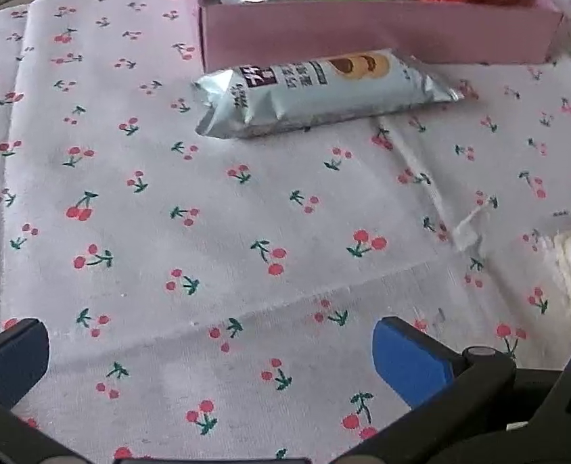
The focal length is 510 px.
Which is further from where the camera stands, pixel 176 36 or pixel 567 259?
pixel 176 36

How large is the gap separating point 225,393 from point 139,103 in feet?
0.540

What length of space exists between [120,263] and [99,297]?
0.017 m

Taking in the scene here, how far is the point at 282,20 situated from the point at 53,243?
6.39 inches

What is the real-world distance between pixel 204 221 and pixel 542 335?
0.154 meters

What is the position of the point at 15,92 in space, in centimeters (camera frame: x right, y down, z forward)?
(-16.1, -8.4, 26.3)

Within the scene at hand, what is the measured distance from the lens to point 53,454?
0.061 metres

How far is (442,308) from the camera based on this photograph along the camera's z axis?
19.5cm

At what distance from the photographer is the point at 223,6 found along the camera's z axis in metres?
0.237

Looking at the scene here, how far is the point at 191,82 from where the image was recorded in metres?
0.269

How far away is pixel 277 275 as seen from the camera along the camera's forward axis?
0.656ft

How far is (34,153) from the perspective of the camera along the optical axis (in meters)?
0.233

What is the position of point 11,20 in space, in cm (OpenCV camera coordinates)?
(-20.1, -15.8, 31.1)

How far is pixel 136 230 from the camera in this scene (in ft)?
0.683

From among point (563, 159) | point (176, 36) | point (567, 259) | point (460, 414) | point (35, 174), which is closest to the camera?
point (460, 414)

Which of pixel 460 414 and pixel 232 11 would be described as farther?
pixel 232 11

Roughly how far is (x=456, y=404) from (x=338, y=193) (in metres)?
0.154

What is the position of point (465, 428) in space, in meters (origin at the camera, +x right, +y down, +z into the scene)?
(0.031, 0.033, 0.077)

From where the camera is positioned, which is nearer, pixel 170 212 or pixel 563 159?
pixel 170 212

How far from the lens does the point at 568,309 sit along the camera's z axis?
0.647 ft

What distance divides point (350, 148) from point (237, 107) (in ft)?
0.191

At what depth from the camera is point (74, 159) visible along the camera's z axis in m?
0.231

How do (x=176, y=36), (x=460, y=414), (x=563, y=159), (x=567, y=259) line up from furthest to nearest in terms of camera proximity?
(x=176, y=36), (x=563, y=159), (x=567, y=259), (x=460, y=414)
